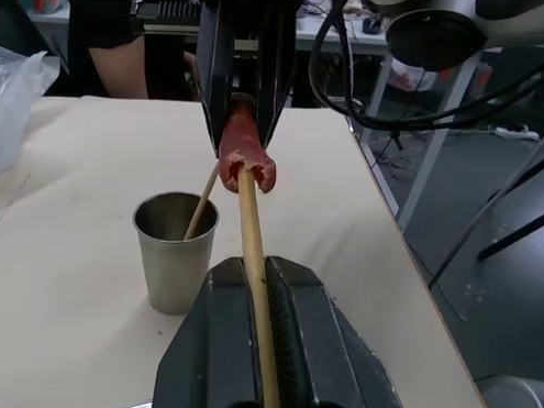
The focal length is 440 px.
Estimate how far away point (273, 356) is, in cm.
7.5
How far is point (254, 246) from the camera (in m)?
0.10
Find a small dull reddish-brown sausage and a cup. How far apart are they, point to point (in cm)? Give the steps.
Small dull reddish-brown sausage: pixel (240, 145), depth ≈ 13.4 cm
Cup: pixel (176, 263), depth ≈ 30.3 cm
Offset across the image ≈ 5.8 cm
Depth offset = 30.3 − 13.4 = 16.9 cm
Distance = √(offset across the image² + depth offset²) = √(5.8² + 16.9²) = 17.9 cm
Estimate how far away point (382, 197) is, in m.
0.50
